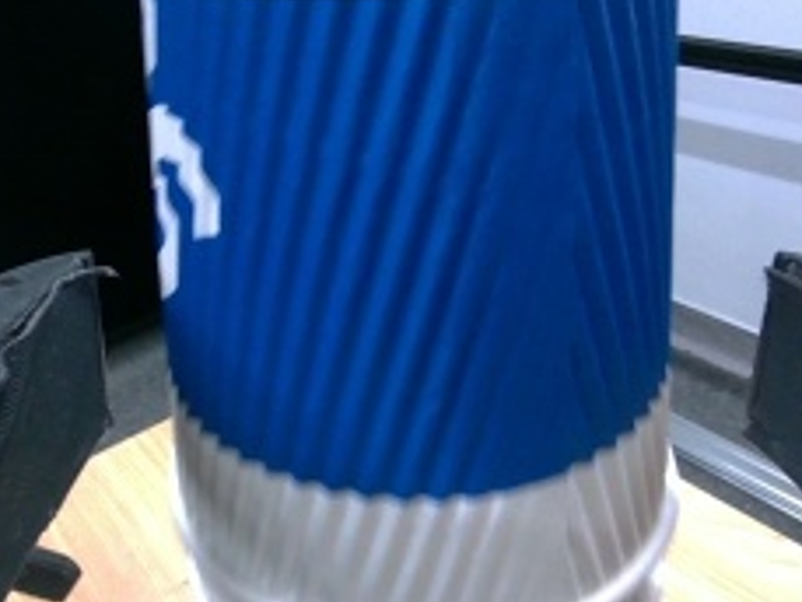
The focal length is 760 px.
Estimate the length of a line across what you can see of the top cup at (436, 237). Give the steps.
Actual span: about 6.1 cm
Endpoints: (159, 237), (670, 237)
Span in pixels = 670 - 159 = 511 px
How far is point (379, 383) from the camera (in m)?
0.079
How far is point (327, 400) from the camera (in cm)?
8.1
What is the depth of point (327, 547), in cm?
8.7
